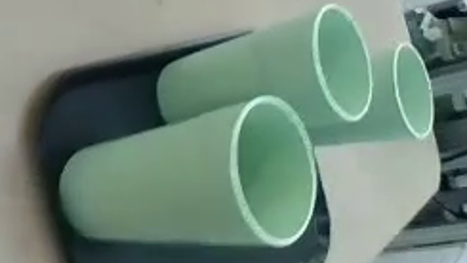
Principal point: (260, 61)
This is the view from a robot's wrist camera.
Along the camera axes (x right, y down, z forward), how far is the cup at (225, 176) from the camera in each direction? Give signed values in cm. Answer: (-2.0, 6.1, 36.6)
